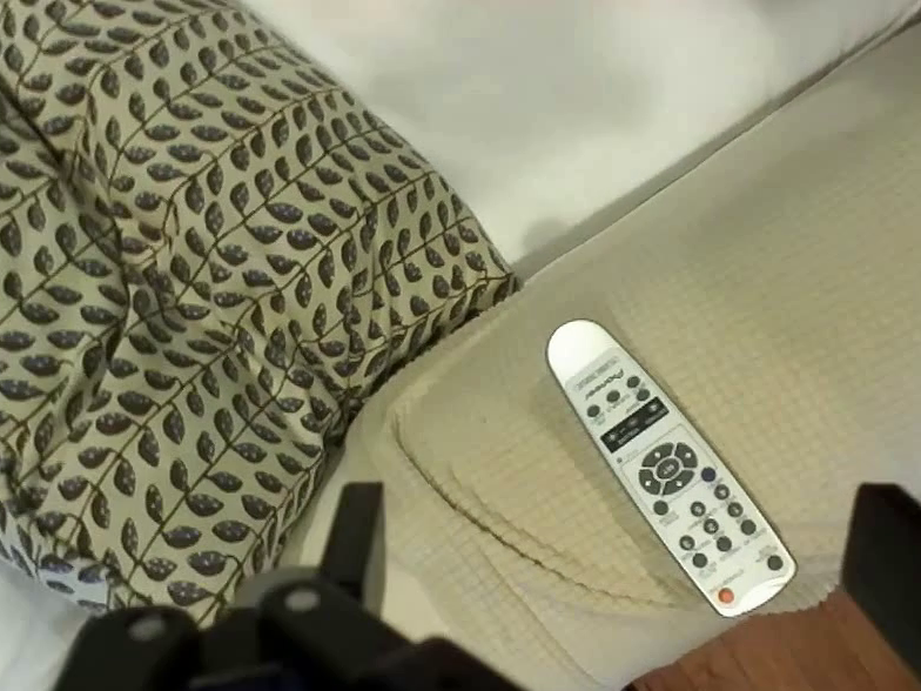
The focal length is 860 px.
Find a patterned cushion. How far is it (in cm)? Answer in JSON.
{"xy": [91, 254], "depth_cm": 50.3}
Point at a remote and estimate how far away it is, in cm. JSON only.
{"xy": [696, 507], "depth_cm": 41.6}
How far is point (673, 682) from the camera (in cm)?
107.3
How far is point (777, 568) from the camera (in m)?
0.41
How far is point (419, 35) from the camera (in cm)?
62.1
